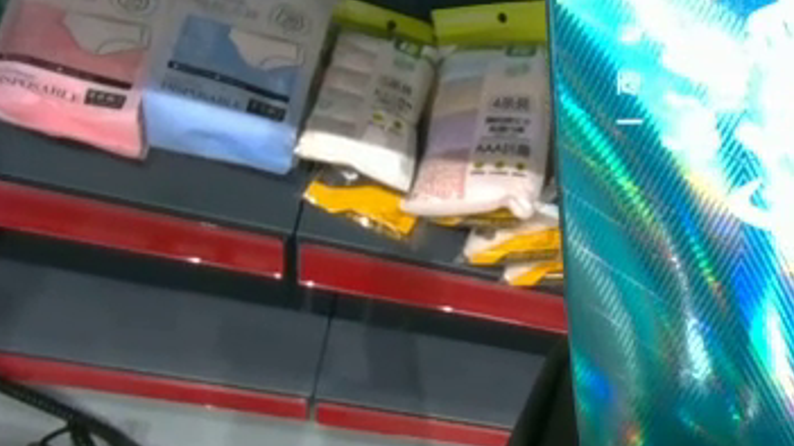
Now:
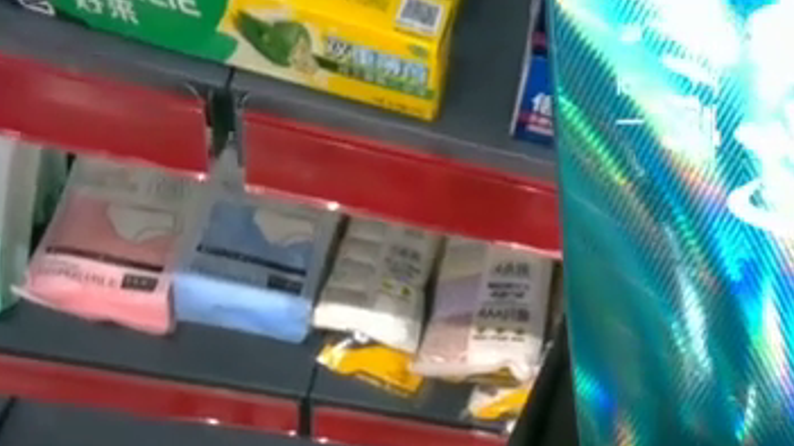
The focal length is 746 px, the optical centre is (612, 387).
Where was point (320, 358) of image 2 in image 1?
[306, 195]
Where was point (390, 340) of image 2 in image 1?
[381, 177]
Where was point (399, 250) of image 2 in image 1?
[389, 81]
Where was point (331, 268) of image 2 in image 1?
[316, 96]
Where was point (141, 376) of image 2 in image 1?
[112, 204]
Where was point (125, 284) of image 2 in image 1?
[89, 99]
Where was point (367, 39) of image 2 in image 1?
out of view
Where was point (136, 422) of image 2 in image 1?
[106, 285]
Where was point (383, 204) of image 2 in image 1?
out of view
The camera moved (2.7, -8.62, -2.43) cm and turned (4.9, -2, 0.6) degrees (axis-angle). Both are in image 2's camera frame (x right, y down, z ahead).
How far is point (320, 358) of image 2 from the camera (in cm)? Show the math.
In image 1: (306, 195)
Lens distortion: small
Corrected for the turn = (306, 195) rotated by (-4.9, 2, -0.6) degrees = (340, 267)
Parallax in y = 267 - 358 = -91 px
Pixels from centre = 267 - 387 = -120 px
Depth = (focal length * move down - pixels from centre * move ahead) / parallax = (746 * (-8.62) - (-120) * (-2.43)) / (-91) = (-6430.52 - 291.6) / (-91) = -6722.12 / (-91) = 73.9 cm
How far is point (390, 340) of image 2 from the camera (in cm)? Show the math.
In image 1: (381, 177)
Lens distortion: small
Corrected for the turn = (381, 177) rotated by (-4.9, 2, -0.6) degrees = (412, 248)
Parallax in y = 248 - 340 = -92 px
Pixels from centre = 248 - 387 = -139 px
Depth = (focal length * move down - pixels from centre * move ahead) / parallax = (746 * (-8.62) - (-139) * (-2.43)) / (-92) = (-6430.52 - 337.77) / (-92) = -6768.29 / (-92) = 73.6 cm
